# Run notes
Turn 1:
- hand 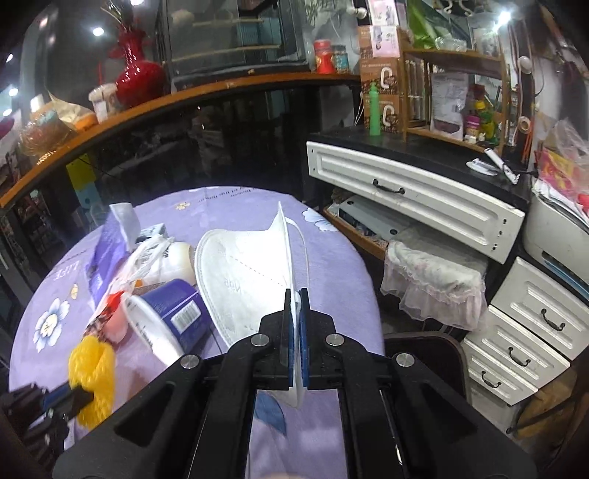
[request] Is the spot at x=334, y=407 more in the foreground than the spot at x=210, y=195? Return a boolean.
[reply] true
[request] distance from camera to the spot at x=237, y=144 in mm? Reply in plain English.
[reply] About 1575 mm.
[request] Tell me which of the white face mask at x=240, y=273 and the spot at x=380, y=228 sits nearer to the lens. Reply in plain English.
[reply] The white face mask at x=240, y=273 is closer.
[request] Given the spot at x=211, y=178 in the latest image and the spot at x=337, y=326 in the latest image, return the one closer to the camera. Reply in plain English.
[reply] I'd say the spot at x=337, y=326 in the latest image.
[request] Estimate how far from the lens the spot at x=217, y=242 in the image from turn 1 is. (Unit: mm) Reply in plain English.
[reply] That's 146 mm.
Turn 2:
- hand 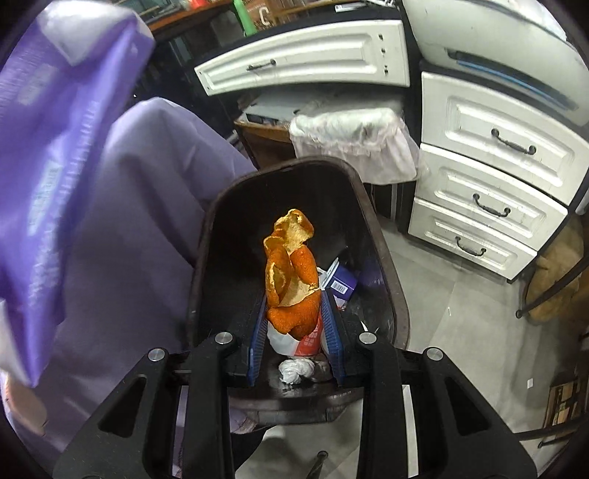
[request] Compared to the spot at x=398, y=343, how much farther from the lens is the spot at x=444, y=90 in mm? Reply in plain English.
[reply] 144 mm more distance.
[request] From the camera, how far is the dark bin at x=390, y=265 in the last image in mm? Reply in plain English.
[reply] Looks like 182 mm.
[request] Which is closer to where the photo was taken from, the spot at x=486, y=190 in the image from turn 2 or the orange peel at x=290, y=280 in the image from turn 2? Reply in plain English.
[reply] Should be the orange peel at x=290, y=280 in the image from turn 2.
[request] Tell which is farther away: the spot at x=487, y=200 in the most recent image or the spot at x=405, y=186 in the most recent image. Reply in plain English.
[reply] I think the spot at x=405, y=186 in the most recent image.
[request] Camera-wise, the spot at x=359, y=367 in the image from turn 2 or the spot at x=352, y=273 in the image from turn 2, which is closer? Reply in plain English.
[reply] The spot at x=359, y=367 in the image from turn 2 is nearer.
